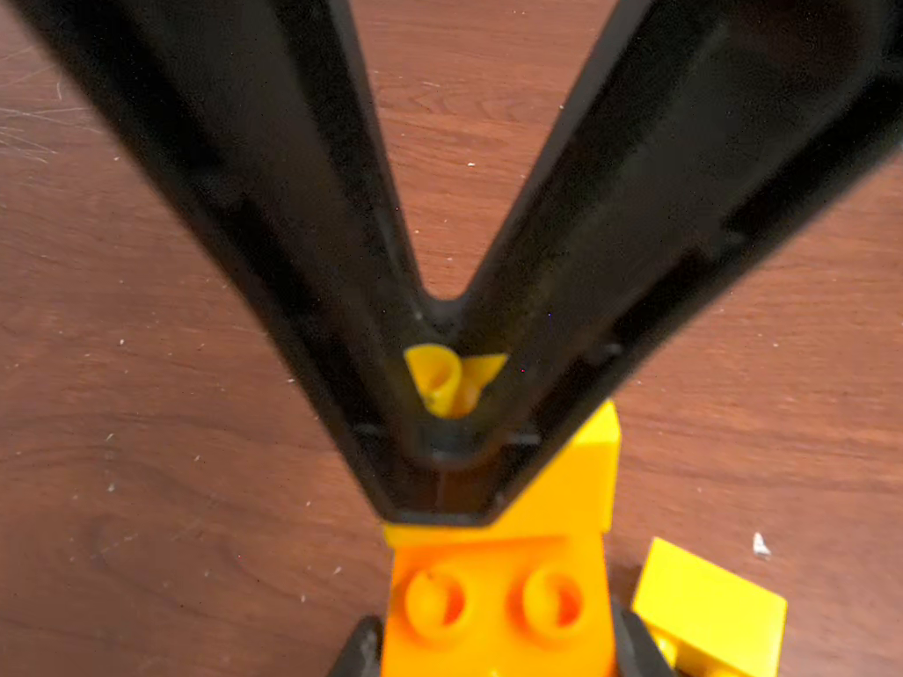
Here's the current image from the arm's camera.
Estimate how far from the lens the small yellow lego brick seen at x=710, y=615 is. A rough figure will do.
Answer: around 13 centimeters
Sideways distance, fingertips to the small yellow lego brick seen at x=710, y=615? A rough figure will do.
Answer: right by 5 centimeters
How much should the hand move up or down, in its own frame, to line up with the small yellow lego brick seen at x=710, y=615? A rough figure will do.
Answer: down by 3 centimeters
